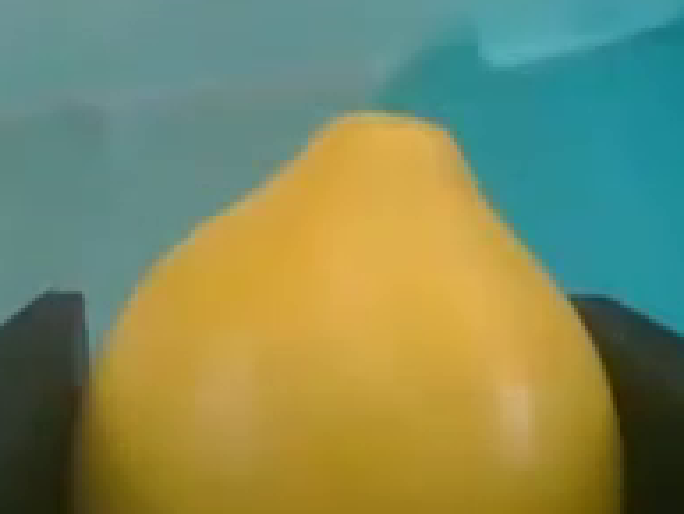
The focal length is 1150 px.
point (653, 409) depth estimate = 0.088 m
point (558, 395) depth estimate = 0.087 m
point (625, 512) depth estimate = 0.092 m
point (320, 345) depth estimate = 0.083 m
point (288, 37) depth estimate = 0.241 m
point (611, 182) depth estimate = 0.272 m
